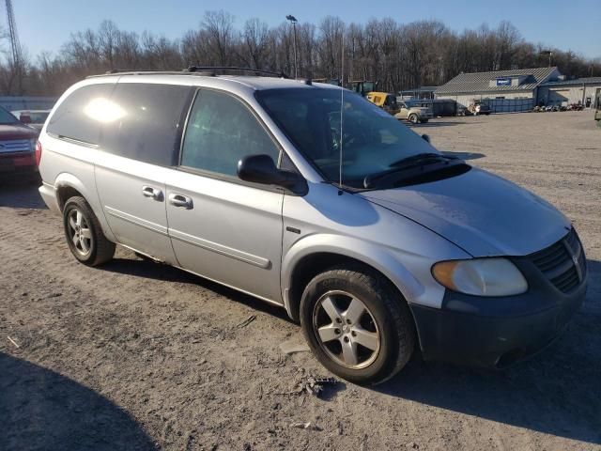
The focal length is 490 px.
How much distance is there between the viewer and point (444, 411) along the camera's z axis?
284 centimetres

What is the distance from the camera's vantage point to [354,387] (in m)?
3.06

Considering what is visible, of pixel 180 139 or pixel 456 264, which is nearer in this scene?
pixel 456 264

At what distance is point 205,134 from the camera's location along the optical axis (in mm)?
3742

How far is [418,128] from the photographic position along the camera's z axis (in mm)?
34750

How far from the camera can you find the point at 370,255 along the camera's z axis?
2781mm

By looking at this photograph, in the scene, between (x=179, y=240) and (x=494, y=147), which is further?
(x=494, y=147)

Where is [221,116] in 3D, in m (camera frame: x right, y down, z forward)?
(-0.59, -0.82, 3.70)

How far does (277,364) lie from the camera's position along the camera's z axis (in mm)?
3316

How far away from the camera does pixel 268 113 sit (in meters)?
3.44

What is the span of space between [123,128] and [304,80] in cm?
164

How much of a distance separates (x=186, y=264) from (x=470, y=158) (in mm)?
11901

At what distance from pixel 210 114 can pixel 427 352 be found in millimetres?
2317

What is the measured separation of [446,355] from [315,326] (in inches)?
33.3

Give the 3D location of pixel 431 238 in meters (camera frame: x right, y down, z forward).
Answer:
(0.71, 0.07, 2.67)

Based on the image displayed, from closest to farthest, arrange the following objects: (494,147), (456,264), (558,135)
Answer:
(456,264) → (494,147) → (558,135)

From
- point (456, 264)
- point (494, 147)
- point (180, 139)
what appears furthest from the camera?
point (494, 147)

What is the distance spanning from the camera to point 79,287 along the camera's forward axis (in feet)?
15.2

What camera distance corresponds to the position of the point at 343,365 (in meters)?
3.08

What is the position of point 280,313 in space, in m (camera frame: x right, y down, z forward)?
(-0.17, 0.72, 4.05)

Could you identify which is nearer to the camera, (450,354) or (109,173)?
(450,354)

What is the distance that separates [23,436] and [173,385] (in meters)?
0.83

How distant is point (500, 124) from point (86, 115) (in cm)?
3602
